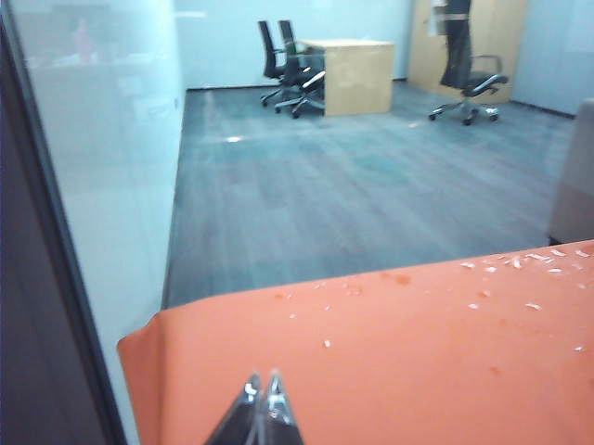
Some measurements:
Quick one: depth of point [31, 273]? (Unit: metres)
0.415 m.
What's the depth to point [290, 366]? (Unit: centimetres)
38.9 cm.
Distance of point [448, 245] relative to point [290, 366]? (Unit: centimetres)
179.2 cm.
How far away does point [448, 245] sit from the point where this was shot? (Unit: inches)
80.1 in.
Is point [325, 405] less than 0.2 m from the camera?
Nope.
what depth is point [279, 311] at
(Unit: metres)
0.465 m.
